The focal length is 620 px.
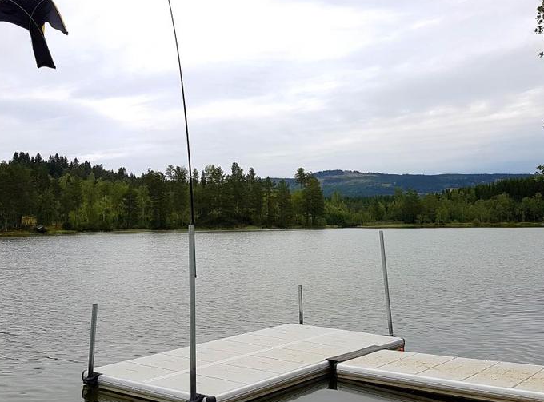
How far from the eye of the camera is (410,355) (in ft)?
35.1

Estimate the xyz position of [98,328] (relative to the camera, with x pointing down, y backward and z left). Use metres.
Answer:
(3.32, -16.66, 4.50)

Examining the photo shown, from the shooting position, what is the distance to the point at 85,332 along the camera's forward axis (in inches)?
640

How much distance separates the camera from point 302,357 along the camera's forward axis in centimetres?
1075

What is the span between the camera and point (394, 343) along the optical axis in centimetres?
1188

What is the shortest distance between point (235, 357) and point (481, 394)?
420 centimetres

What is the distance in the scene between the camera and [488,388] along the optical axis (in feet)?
27.5

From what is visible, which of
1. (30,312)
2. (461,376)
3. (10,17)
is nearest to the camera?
(10,17)

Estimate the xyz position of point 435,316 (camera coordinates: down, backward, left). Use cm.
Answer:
(331, -1778, -471)

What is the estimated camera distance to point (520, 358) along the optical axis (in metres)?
12.3

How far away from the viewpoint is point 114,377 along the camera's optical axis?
32.0 feet

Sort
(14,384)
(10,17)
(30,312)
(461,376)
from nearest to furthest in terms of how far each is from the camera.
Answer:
(10,17) < (461,376) < (14,384) < (30,312)

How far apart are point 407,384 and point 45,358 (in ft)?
25.6

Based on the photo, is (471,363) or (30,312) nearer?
(471,363)

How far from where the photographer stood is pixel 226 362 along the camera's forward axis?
10.5 metres

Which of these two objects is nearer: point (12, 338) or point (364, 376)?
point (364, 376)

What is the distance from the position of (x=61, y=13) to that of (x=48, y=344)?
9928 mm

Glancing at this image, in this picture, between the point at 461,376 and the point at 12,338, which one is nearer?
the point at 461,376

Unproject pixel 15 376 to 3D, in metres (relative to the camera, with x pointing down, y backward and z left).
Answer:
(3.20, -11.86, 4.68)

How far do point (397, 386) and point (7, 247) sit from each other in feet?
186

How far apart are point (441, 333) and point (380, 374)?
237 inches

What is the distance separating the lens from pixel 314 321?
17.4m

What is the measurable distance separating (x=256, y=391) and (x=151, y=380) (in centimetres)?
158
